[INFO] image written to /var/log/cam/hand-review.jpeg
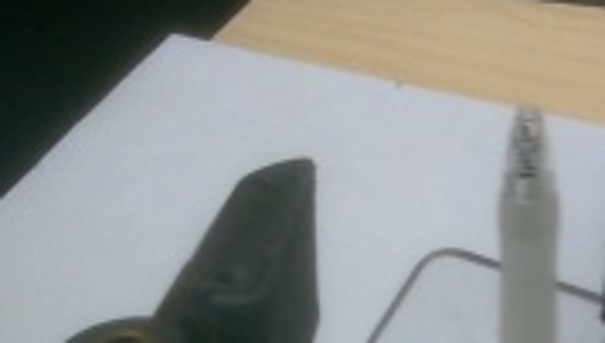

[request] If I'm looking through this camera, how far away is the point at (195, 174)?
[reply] Around 39.3 cm.
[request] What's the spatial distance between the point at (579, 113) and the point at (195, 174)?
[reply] Looks like 19.6 cm.
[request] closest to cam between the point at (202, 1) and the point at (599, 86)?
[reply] The closer one is the point at (599, 86).
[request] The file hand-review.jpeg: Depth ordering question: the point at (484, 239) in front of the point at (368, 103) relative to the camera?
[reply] Yes.
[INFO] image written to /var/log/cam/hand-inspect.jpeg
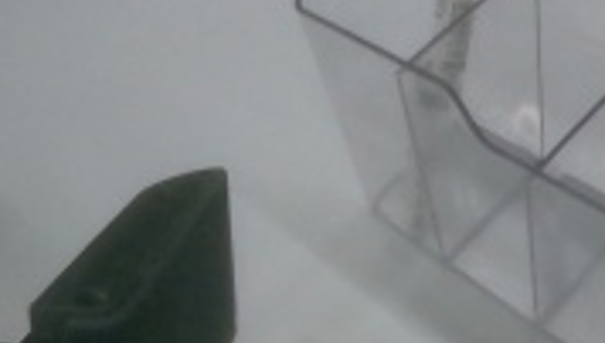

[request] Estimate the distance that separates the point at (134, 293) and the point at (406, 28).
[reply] Around 18.4 cm, point to point.
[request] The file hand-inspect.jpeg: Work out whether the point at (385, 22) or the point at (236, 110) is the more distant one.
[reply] The point at (236, 110), by depth.
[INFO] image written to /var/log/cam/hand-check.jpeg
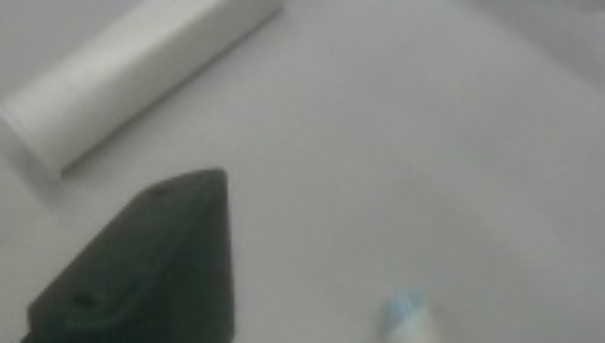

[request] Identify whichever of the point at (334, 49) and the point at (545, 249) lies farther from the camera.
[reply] The point at (334, 49), it's more distant.
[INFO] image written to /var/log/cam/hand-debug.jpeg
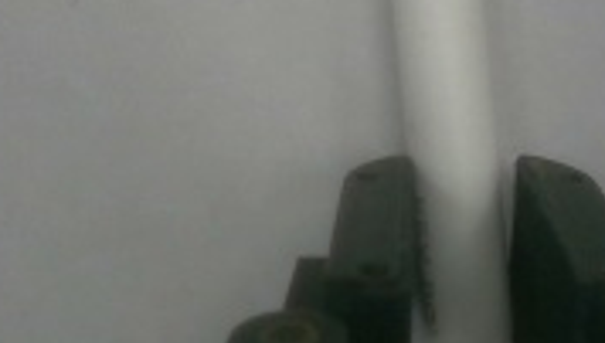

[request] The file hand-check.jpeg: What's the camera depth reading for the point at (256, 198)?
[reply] The depth is 20.9 cm.
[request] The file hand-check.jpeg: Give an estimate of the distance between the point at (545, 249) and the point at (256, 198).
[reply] Best guess: 8.0 cm.
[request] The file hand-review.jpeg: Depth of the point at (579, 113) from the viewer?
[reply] The depth is 33.4 cm.
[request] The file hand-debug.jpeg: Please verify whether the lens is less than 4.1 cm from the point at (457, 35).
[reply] No.
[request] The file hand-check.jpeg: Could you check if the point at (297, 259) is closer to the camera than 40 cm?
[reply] Yes.
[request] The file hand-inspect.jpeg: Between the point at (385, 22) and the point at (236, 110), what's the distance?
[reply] Roughly 12.7 cm in a straight line.
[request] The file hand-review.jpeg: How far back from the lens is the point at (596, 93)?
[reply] That's 34.0 cm.
